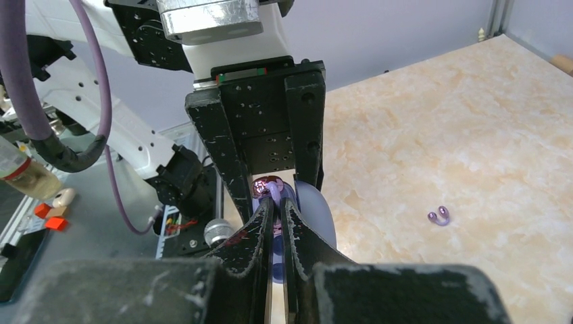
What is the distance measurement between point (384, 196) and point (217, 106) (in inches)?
15.76

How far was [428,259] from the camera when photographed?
408mm

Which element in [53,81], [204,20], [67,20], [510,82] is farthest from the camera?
[510,82]

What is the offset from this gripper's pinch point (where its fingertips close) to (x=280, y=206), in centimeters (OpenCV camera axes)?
(0.1, -0.1, -1.4)

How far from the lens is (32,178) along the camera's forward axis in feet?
2.353

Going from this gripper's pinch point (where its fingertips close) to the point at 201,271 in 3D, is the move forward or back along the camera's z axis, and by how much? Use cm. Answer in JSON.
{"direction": "back", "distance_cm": 11.6}

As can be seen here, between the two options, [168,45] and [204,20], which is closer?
[204,20]

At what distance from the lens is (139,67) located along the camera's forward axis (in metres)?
0.679

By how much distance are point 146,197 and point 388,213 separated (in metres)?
0.516

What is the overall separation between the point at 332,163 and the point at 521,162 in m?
0.307

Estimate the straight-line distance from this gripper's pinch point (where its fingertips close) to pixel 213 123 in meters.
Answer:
0.060

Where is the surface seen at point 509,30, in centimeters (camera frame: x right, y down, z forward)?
(53.4, -32.1, 69.2)

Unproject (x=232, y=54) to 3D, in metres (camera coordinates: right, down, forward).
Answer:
(-0.030, -0.061, 0.161)

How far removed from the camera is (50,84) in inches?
14.19

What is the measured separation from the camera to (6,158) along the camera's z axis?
26.18 inches

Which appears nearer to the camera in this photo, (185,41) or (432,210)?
(185,41)

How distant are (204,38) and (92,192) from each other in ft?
2.454

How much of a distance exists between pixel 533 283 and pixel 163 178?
0.528 metres

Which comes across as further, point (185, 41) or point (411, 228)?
point (411, 228)

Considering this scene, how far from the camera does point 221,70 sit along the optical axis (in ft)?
0.544

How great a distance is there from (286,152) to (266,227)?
0.367ft

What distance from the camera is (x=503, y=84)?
577mm

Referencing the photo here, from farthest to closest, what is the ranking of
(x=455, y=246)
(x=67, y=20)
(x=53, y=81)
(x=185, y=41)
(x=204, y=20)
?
(x=455, y=246) → (x=53, y=81) → (x=67, y=20) → (x=185, y=41) → (x=204, y=20)

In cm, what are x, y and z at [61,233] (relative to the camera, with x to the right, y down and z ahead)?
(-51.3, 15.8, 65.8)

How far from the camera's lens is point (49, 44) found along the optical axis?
0.356 meters

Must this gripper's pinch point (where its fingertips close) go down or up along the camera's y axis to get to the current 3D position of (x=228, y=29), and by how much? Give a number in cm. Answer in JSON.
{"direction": "up", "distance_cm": 8.0}

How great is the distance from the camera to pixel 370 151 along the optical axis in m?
0.565
